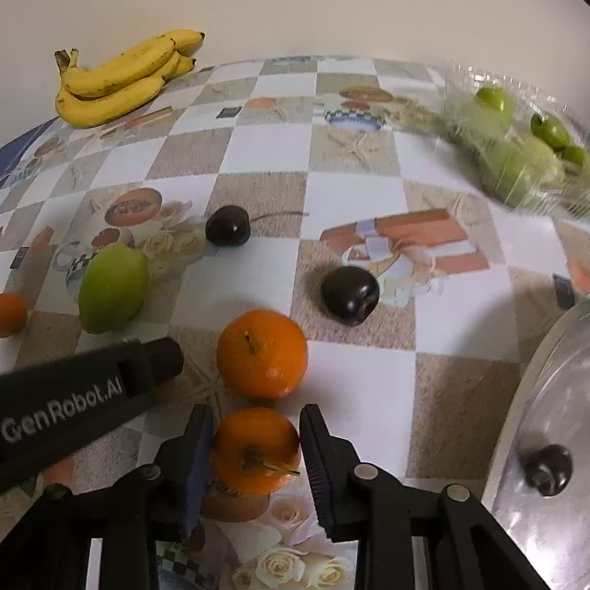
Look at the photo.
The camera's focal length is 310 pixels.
If the small green fruit at (116, 280) is struck on the side facing toward the dark fruit at (350, 291), which way does it get knocked from the camera's view, left or right? -> left
Swinging the camera to the right, is the small green fruit at (116, 280) lost from view earlier or later than the middle of the current shot? -> earlier
